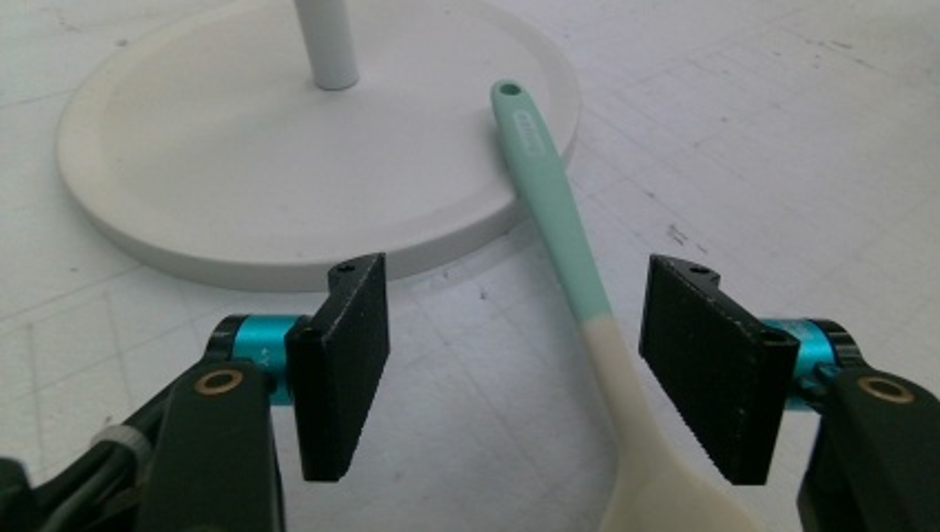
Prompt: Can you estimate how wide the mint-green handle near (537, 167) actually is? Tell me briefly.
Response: Looks like 14 mm.

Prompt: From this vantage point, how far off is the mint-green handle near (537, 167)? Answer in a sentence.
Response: The mint-green handle near (537, 167) sits about 158 mm away.

